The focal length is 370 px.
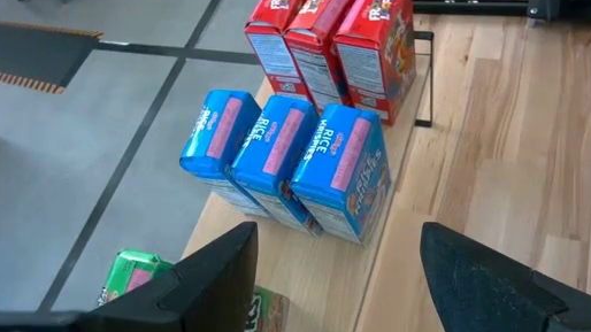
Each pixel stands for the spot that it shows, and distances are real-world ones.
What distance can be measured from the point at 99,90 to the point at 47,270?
42.66 inches

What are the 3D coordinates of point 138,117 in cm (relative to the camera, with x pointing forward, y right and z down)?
(207.8, -85.9, -26.4)

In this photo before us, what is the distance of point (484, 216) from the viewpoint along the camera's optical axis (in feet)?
1.509

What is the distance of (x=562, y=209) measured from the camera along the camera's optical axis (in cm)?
43.3

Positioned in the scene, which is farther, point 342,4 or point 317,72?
point 317,72

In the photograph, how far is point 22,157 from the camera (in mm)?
2235

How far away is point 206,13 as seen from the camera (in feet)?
7.617

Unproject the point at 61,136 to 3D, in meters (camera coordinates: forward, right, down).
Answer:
(2.211, -1.360, -0.173)

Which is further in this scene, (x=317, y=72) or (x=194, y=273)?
(x=317, y=72)

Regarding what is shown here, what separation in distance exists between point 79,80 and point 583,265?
2.700 meters

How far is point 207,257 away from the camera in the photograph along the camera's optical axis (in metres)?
0.080

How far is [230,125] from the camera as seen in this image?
0.297 m

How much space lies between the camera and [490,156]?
491mm

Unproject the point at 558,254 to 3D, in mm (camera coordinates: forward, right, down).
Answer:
(414, 305, 103)

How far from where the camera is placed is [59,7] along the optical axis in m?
2.933

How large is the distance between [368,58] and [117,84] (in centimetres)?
229.1

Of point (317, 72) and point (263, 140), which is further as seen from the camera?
point (317, 72)

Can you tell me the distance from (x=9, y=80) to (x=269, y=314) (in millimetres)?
3152

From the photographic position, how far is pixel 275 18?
13.14 inches

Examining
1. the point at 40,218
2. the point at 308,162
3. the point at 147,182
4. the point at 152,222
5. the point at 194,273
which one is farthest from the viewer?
the point at 40,218

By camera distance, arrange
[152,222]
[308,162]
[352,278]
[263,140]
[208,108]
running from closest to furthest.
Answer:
1. [308,162]
2. [263,140]
3. [208,108]
4. [352,278]
5. [152,222]

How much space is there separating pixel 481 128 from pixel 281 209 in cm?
35.3

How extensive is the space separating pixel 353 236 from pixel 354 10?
18.8 centimetres
